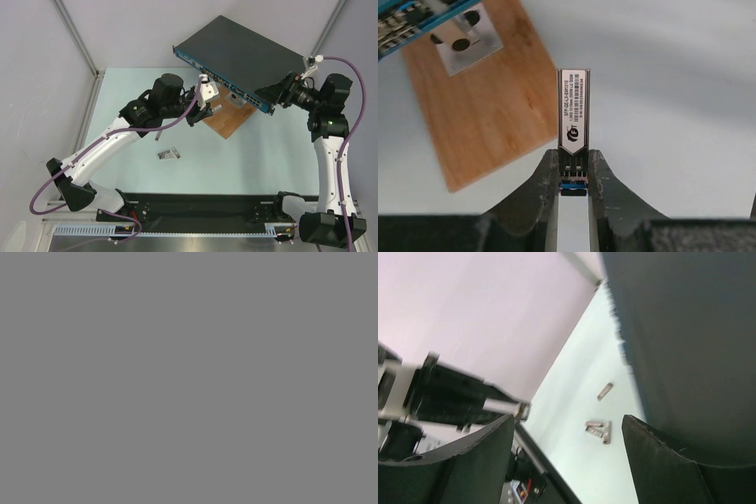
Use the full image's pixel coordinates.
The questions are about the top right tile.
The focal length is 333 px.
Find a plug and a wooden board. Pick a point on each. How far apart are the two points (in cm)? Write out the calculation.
Plug: at (574, 110), depth ≈ 14.0 cm
Wooden board: at (487, 114), depth ≈ 50.1 cm
Offset in the image plane ≈ 13.5 cm
Depth offset = 50.1 - 14.0 = 36.1 cm
Total distance = √(offset in the image plane² + depth offset²) = √(13.5² + 36.1²) = 38.5 cm
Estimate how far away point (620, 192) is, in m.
0.096
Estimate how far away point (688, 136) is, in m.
0.460
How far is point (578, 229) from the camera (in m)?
0.445
